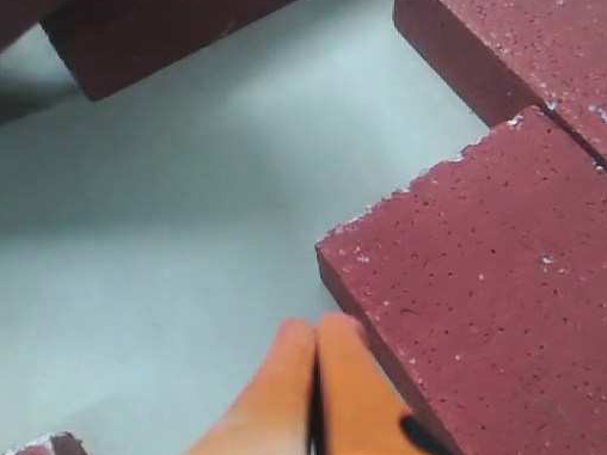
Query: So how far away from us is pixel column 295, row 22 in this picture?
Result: Pixel column 295, row 22 sits 34.9 cm from the camera.
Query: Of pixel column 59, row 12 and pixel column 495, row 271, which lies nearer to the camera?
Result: Of pixel column 59, row 12 and pixel column 495, row 271, the lower depth value goes to pixel column 495, row 271.
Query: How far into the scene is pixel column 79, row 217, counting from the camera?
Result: Looking through the camera, pixel column 79, row 217 is about 31.0 cm away.
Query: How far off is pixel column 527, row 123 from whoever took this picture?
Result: The distance from the camera to pixel column 527, row 123 is 25.6 cm.
